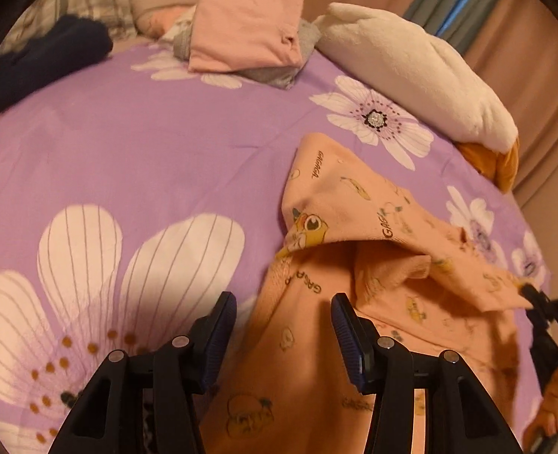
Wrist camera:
estimated depth of the plump white plush pillow at (411, 72): 30.5 centimetres.
dist the purple bedsheet at (156, 143) to point (210, 397): 18.0 centimetres.
point (210, 397) depth (from camera): 7.7 centimetres.
range offset point (341, 157) behind the purple bedsheet at (156, 143): 3.2 centimetres.
direct distance the plump white plush pillow at (411, 72)–point (208, 152): 39.9 centimetres.
which farther point (195, 330) or point (263, 160): Point (263, 160).
